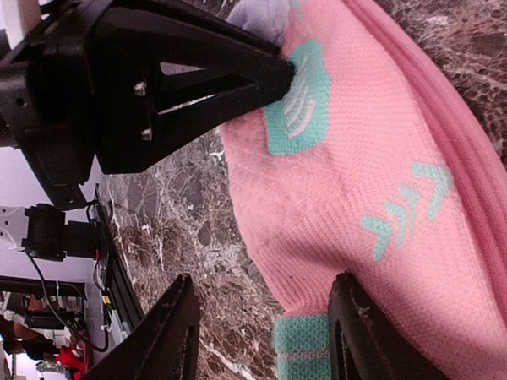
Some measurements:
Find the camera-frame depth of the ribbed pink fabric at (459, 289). The camera depth at the ribbed pink fabric at (459, 289) is 2.0 inches.
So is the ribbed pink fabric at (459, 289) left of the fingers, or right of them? With respect to the fingers, the ribbed pink fabric at (459, 289) is located on the right.
